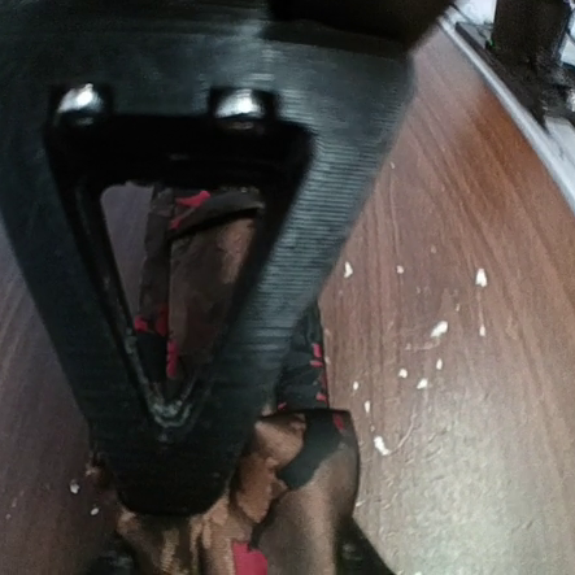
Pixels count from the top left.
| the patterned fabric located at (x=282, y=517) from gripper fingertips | 26 millimetres |
